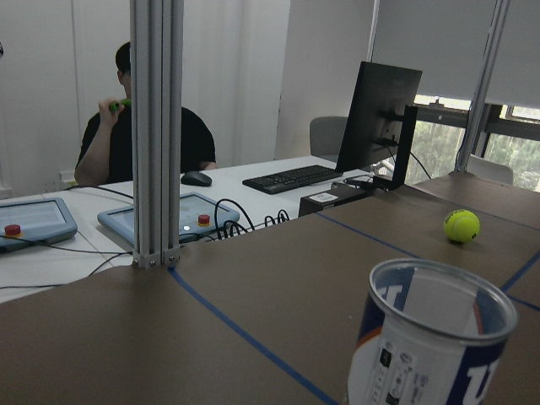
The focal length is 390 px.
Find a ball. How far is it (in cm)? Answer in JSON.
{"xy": [461, 224], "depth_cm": 78.6}
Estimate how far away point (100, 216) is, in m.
0.958
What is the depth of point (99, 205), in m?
1.089
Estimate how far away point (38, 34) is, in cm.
210.3
